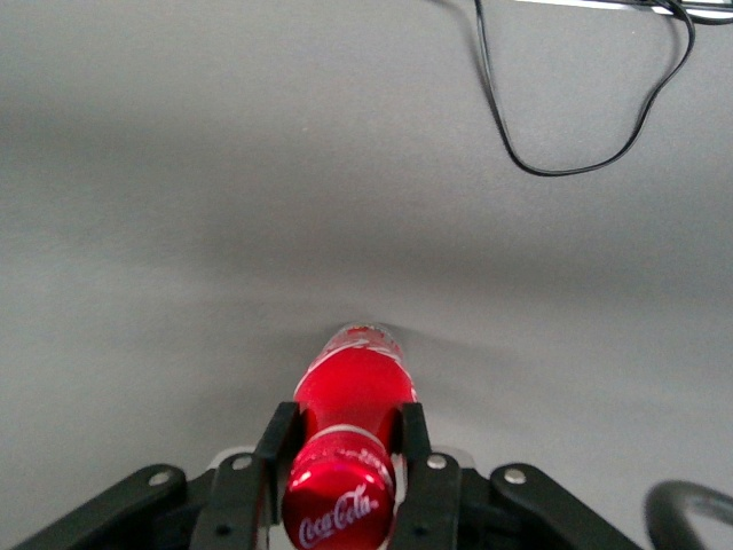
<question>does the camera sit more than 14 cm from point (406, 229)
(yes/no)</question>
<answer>yes</answer>
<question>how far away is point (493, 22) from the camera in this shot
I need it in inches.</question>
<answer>11.6 in</answer>
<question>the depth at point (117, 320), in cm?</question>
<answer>29.1 cm</answer>
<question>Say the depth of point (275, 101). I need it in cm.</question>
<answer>29.2 cm</answer>
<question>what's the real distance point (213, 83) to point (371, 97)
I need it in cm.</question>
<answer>10.5 cm</answer>
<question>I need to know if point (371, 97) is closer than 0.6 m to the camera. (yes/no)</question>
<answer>yes</answer>
